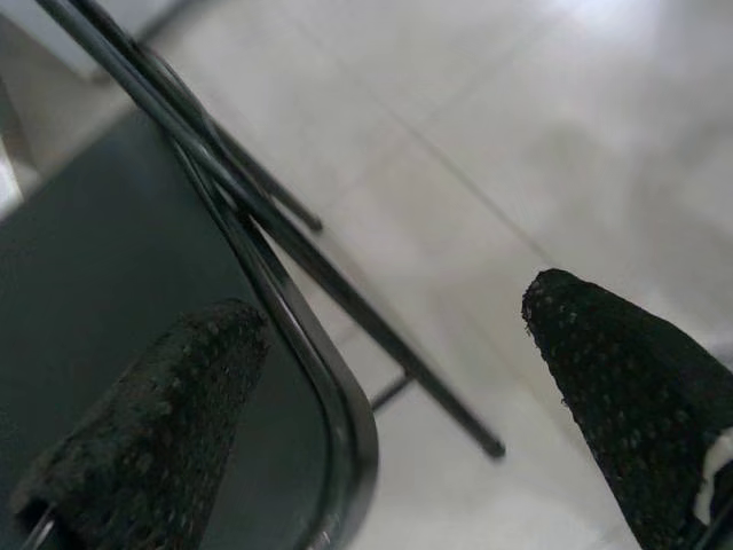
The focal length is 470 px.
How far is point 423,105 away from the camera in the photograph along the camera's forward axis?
72.9 centimetres

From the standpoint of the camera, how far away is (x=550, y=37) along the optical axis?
27.08 inches

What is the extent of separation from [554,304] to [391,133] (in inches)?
26.75

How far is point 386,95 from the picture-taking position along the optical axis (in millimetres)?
764

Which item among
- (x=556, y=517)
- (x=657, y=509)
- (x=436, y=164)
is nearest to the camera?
(x=657, y=509)

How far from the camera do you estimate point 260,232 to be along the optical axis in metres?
0.291

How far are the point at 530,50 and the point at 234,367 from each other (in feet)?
2.450

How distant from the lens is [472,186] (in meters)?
0.649

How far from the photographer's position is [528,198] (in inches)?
24.22

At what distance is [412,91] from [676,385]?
0.753m

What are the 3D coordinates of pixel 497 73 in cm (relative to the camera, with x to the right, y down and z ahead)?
(19.2, -29.9, 69.9)

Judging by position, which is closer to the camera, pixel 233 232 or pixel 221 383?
pixel 221 383

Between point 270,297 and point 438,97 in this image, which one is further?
point 438,97

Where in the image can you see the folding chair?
(138, 276)

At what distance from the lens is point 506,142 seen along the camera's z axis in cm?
65.2

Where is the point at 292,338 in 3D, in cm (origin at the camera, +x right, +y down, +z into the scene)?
(-4.0, 3.3, 24.1)

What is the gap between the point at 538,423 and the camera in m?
0.526
